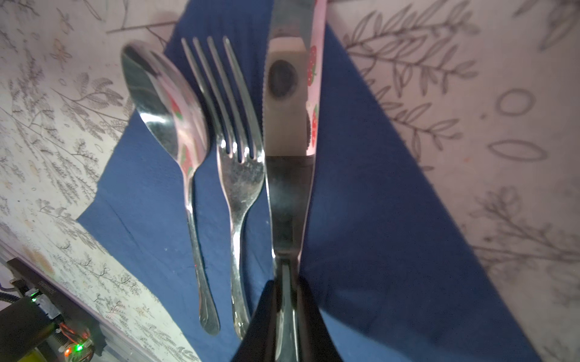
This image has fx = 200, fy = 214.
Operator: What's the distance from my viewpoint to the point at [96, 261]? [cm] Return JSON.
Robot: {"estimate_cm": 19.2}
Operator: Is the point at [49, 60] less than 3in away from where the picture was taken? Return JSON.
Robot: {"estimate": false}
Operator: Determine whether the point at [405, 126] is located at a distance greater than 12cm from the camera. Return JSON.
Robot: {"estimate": false}
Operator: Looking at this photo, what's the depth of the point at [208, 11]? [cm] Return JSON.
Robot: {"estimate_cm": 6.7}
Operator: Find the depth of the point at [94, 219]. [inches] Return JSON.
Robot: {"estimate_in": 6.0}
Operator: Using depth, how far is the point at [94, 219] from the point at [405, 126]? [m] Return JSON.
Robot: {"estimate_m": 0.206}
